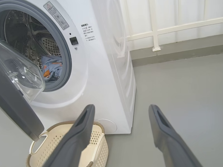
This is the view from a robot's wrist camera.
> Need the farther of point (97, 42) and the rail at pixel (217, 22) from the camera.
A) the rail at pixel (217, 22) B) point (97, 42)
A
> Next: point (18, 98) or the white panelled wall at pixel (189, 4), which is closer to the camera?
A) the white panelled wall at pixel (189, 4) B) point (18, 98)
B
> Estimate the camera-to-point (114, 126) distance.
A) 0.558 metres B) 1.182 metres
A
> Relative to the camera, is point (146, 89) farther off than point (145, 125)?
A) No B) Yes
B
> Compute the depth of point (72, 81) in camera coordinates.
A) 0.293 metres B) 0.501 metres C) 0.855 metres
B
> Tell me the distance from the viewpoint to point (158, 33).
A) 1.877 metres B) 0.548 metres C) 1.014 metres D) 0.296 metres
C
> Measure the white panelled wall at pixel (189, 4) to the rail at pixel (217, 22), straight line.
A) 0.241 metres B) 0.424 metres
A
